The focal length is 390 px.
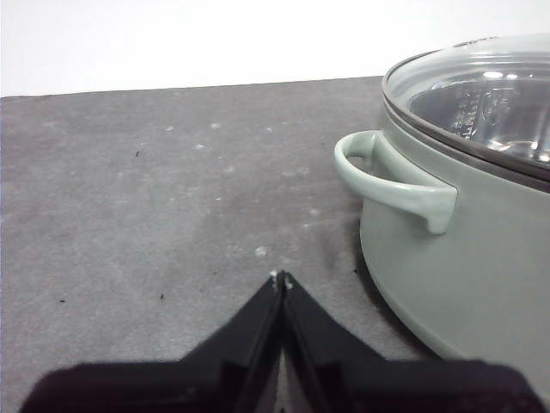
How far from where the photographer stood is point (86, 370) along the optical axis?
5.6cm

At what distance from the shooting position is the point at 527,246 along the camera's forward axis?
156mm

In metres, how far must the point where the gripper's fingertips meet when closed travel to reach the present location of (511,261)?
0.100

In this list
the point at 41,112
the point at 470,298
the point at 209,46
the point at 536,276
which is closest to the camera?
the point at 536,276

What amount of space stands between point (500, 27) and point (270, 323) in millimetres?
842

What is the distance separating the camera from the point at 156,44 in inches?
26.91

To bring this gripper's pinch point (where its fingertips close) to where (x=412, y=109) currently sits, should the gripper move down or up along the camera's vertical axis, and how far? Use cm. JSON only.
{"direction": "up", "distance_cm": 9.2}

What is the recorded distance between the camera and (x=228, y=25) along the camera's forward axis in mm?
680

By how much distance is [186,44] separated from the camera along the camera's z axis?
689 millimetres

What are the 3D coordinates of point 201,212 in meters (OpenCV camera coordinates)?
(-0.078, 0.005, 0.380)

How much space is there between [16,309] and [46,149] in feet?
0.974

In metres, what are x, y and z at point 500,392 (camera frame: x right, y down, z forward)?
(0.029, 0.025, 0.052)

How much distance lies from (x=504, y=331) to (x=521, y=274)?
0.032m

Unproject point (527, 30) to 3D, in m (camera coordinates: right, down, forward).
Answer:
(0.467, -0.335, 0.742)

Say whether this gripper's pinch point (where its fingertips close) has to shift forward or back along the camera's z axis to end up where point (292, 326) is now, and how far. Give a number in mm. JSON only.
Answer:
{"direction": "back", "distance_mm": 36}

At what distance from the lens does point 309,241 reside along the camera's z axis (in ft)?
1.108

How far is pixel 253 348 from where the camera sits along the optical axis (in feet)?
0.274

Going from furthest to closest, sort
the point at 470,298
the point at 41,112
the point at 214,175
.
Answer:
the point at 41,112 → the point at 214,175 → the point at 470,298

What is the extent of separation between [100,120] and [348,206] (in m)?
0.425

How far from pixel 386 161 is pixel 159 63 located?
0.607m

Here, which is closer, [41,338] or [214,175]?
[41,338]

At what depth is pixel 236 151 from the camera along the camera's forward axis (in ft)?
1.614

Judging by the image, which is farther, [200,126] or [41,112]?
[41,112]

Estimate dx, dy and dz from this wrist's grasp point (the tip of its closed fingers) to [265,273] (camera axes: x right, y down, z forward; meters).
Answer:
(-0.013, 0.025, 0.174)

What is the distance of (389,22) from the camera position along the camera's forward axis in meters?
0.708

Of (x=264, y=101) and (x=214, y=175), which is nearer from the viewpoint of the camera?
(x=214, y=175)

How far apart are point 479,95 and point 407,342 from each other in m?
0.198
